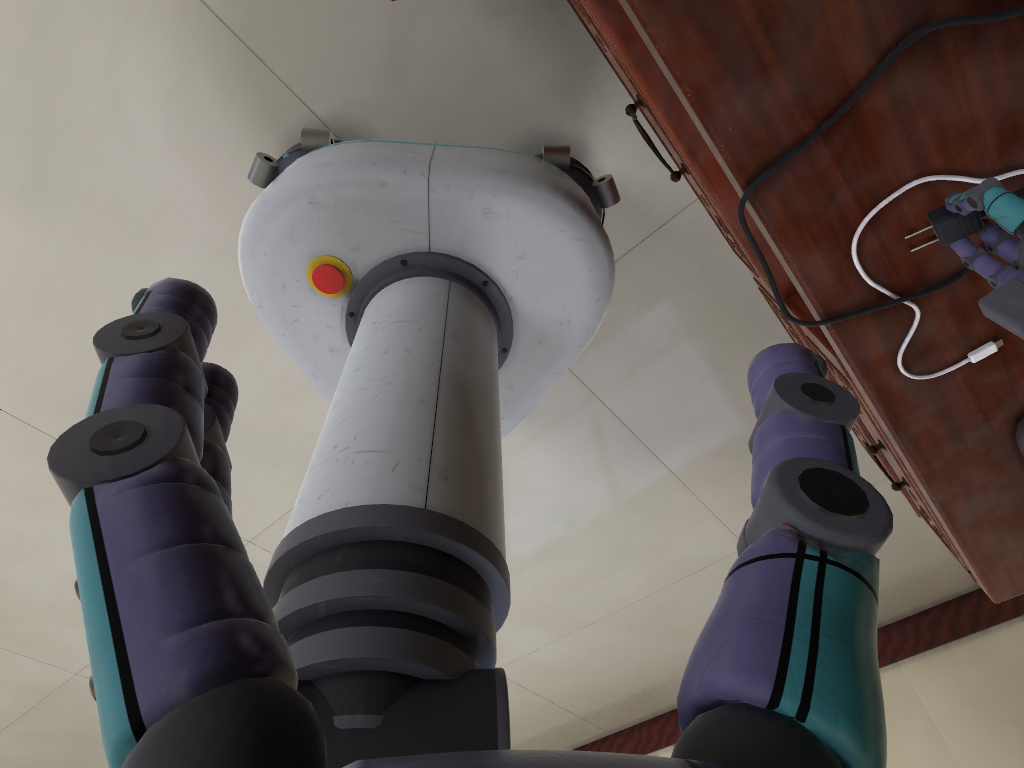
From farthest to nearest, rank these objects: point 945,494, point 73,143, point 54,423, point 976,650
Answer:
point 976,650 > point 54,423 > point 73,143 > point 945,494

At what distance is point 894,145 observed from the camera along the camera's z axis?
397mm

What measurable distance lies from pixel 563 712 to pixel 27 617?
4.845 ft

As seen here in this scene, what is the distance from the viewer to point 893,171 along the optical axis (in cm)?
40.8

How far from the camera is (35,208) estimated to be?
0.79 m

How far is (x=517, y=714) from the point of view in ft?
5.75

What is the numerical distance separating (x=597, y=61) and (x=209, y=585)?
0.80 metres

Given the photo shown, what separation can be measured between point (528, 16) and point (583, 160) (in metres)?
0.19

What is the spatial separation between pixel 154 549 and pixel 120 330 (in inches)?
1.56

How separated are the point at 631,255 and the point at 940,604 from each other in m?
1.38

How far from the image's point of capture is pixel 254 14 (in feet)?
2.18

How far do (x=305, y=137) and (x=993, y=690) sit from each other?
6.044ft

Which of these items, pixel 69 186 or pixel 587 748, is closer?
pixel 69 186

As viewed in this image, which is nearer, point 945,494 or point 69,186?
point 945,494

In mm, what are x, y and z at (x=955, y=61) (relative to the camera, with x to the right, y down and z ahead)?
(293, -213, 368)

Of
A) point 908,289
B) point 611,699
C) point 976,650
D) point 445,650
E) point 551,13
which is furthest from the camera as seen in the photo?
point 611,699

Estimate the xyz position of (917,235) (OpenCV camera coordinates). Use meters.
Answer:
(0.320, -0.117, 0.438)

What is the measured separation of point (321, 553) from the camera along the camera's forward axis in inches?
12.38

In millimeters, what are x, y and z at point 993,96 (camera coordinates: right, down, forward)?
(330, -197, 381)

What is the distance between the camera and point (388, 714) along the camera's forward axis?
0.848ft

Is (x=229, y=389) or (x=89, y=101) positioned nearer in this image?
(x=229, y=389)

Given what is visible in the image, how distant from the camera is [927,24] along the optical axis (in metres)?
0.35

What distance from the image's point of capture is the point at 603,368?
988mm
